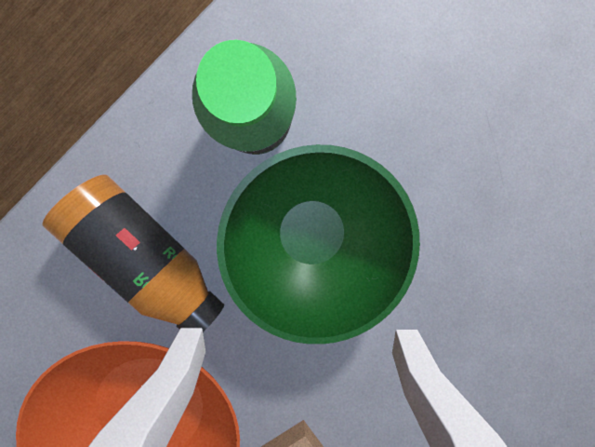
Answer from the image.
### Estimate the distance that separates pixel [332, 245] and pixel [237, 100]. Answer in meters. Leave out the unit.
0.14

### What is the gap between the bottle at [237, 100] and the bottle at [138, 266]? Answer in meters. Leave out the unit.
0.07

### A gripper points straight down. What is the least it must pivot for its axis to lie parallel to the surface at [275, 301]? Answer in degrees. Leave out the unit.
31

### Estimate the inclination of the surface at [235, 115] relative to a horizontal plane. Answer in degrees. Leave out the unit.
0

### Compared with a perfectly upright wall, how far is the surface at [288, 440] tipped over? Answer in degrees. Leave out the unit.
1

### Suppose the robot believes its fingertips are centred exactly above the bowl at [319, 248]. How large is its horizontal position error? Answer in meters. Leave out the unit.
0.02

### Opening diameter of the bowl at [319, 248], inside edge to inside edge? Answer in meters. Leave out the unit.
0.11

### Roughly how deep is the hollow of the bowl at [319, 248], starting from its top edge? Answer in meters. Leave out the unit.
0.05

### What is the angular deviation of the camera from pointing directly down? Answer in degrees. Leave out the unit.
10

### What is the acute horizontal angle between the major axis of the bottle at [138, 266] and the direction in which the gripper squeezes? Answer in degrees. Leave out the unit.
46

